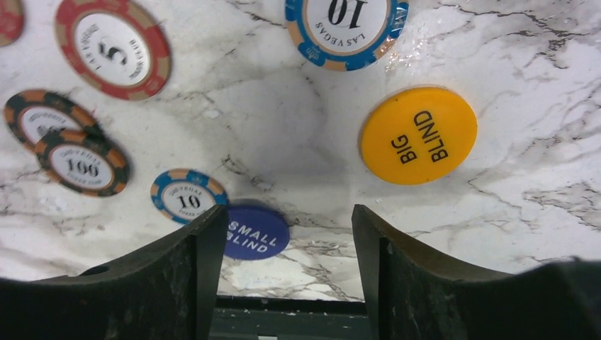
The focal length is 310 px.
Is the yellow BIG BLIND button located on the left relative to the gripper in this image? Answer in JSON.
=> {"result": false}
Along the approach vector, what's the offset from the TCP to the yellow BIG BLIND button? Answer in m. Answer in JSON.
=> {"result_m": 0.015}
